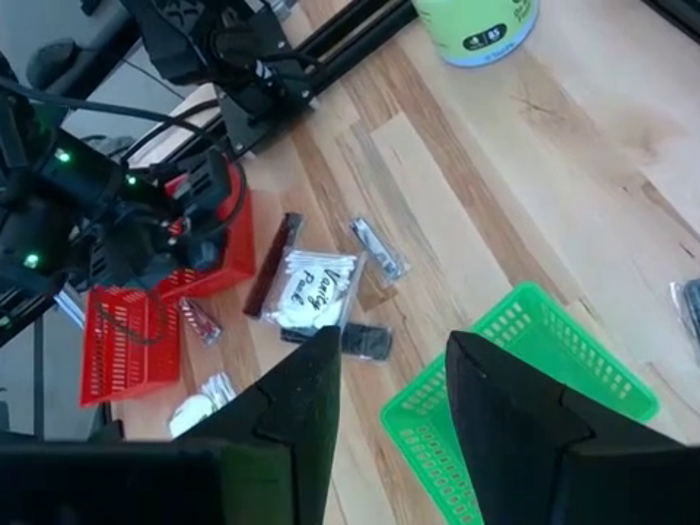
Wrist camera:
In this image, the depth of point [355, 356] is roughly 0.45 metres.
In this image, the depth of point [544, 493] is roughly 0.06 metres.
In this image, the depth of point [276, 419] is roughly 0.06 metres.
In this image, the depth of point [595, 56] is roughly 0.42 metres.
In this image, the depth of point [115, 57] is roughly 0.84 metres.
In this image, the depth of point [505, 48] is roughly 0.46 metres.
